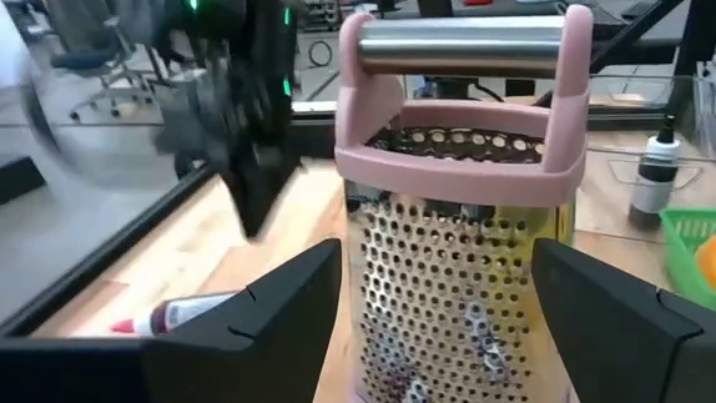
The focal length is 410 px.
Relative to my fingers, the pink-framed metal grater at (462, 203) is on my right.
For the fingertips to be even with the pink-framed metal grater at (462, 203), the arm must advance 61 millimeters.
